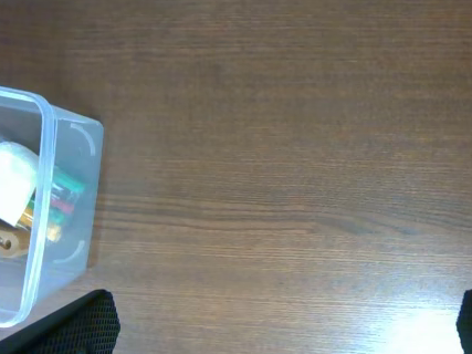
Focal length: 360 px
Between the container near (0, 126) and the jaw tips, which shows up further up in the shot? The container near (0, 126).
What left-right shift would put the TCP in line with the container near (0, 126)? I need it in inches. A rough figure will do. 12 inches left.
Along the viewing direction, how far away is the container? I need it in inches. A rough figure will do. 15 inches.
